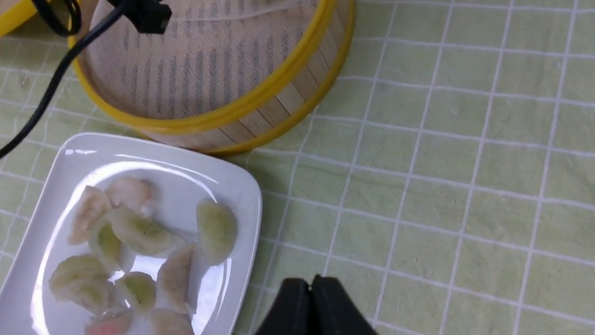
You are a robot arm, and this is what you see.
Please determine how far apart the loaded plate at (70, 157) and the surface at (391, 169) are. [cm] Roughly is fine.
31
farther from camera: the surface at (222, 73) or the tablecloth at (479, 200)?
surface at (222, 73)
